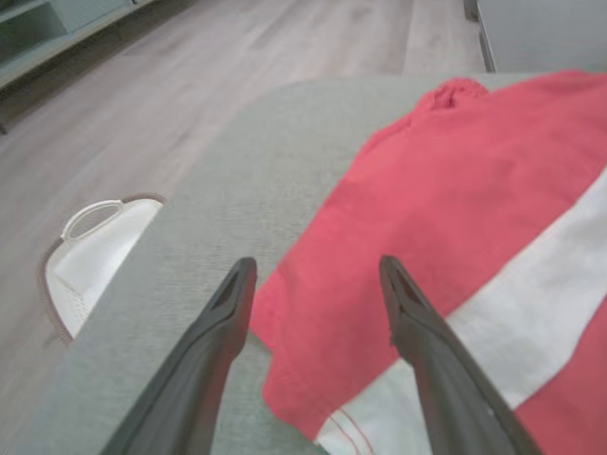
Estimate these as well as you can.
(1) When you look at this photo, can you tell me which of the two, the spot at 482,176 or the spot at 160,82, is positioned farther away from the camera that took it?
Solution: The spot at 160,82
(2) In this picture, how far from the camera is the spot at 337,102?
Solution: 30.7 cm
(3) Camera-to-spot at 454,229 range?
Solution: 12.7 cm
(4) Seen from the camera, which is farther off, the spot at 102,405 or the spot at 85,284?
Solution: The spot at 85,284
